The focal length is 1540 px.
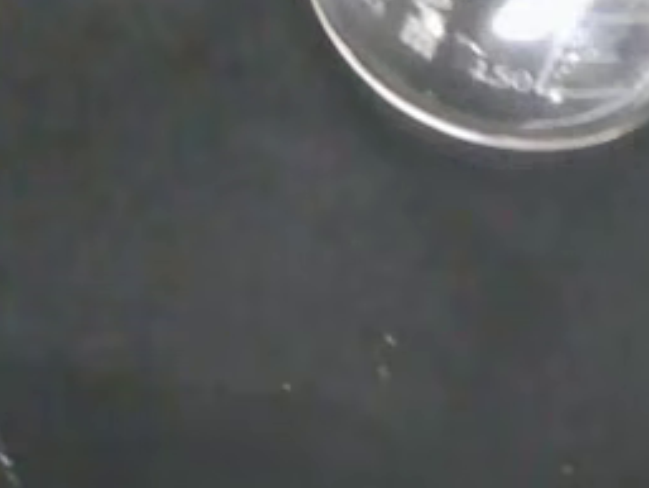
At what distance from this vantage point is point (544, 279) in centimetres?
20.6

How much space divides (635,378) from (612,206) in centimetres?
2.5

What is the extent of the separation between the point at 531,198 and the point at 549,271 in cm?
1.1

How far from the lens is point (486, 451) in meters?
0.194

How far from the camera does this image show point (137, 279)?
198 mm

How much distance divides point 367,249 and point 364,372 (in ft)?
0.058

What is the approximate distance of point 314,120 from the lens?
212mm

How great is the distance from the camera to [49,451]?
0.186 metres

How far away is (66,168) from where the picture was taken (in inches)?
8.00

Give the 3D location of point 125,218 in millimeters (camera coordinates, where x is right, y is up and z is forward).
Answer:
(-26, 3, 201)

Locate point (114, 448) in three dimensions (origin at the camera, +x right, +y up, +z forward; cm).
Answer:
(-2.6, -2.5, 18.7)

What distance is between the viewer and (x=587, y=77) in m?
0.196

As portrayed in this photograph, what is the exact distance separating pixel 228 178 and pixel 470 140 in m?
0.034

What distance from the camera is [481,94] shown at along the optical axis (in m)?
0.203

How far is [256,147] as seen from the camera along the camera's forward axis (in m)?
0.209

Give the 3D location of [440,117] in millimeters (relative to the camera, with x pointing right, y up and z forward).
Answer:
(16, 17, 211)

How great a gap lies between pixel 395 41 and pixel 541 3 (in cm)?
2.5

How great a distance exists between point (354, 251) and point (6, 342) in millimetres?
46
